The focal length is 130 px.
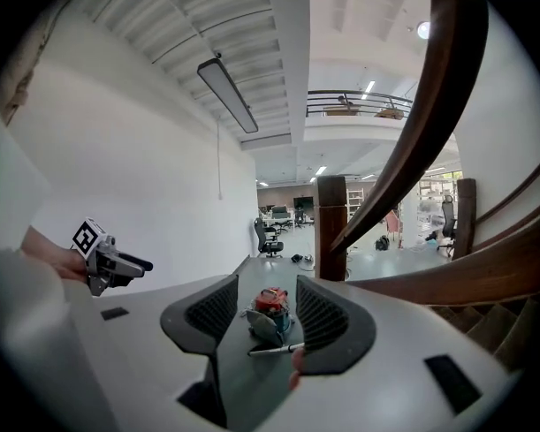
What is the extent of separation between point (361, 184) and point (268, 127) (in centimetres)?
447.7

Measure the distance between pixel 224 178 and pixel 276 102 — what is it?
1436mm

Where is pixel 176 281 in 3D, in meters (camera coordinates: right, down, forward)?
(-0.876, 0.622, 1.039)

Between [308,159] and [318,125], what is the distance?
1671 millimetres

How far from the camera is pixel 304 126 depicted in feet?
6.24

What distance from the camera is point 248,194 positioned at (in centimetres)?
322.4

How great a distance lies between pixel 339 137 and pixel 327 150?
0.97 meters

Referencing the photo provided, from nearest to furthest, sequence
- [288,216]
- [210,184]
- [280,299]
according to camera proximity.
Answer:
[280,299] → [210,184] → [288,216]

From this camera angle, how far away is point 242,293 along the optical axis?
166.1 cm

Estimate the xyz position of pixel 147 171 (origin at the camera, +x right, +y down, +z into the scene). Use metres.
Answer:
(-0.990, -0.347, 0.815)

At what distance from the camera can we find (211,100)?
139.1 centimetres

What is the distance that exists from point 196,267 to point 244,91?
2246mm

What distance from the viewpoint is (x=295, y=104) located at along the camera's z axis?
1.44 m

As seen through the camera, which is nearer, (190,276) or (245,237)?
(190,276)

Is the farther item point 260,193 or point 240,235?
point 260,193

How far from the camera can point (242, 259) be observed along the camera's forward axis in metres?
2.59

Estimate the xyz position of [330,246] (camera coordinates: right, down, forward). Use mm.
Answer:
(307, 153, 633)

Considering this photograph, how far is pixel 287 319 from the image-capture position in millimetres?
996

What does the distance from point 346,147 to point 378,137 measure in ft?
3.15

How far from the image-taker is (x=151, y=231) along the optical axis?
0.86 m

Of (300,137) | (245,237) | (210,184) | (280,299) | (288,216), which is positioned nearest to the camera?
(280,299)

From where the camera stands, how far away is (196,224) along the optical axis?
141.7 centimetres

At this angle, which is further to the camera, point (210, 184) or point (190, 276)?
point (210, 184)
